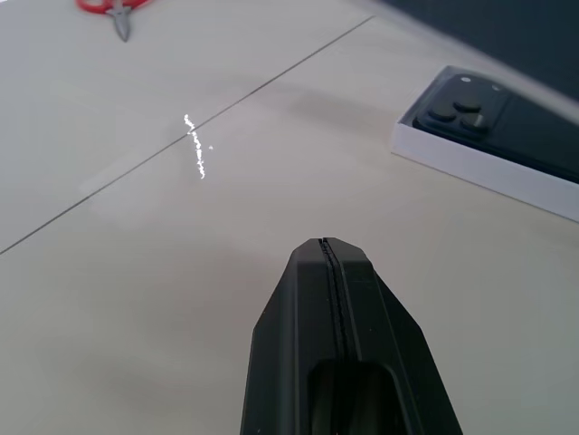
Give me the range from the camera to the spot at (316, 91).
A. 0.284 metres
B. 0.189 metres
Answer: A.
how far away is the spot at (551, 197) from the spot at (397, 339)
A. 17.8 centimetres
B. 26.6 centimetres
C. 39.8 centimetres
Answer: A.
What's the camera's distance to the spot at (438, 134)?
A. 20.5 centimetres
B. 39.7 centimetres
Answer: A.
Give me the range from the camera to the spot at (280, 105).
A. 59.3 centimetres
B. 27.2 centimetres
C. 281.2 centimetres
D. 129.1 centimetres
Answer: B.
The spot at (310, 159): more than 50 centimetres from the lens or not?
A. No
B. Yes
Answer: A.
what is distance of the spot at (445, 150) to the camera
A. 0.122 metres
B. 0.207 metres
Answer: B.
